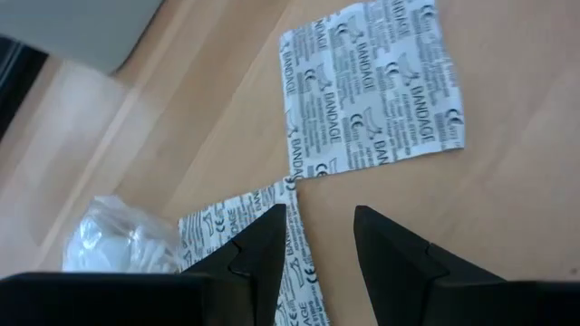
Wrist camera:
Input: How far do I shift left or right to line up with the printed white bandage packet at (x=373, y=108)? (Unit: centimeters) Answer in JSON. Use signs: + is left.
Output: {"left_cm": -3.0}
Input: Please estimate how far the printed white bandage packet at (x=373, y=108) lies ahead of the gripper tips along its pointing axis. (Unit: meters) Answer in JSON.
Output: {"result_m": 0.049}
